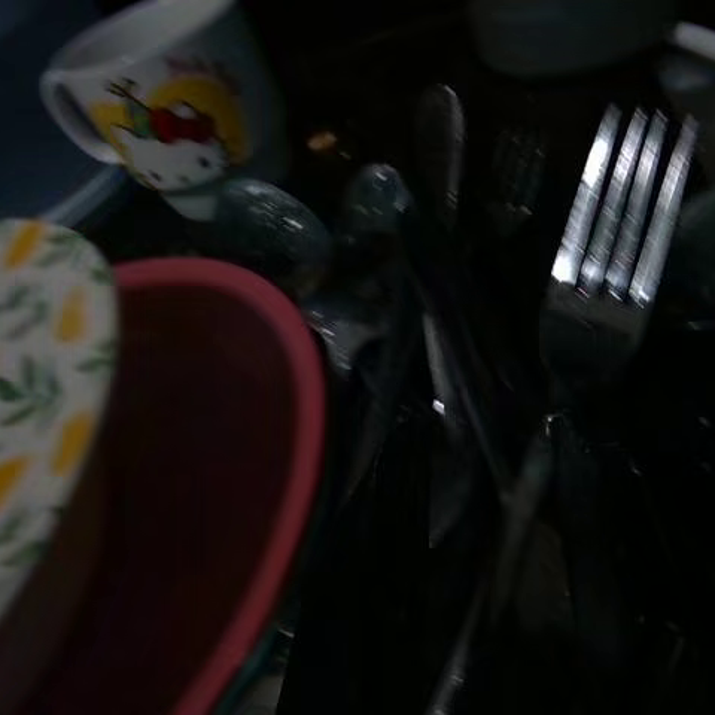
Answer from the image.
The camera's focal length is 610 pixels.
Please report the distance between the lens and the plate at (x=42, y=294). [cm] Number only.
16.9
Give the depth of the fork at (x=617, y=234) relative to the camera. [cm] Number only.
13.4
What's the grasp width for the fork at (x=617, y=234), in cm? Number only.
2.3
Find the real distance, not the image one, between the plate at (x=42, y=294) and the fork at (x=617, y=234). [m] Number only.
0.156
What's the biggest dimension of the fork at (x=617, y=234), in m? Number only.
0.070
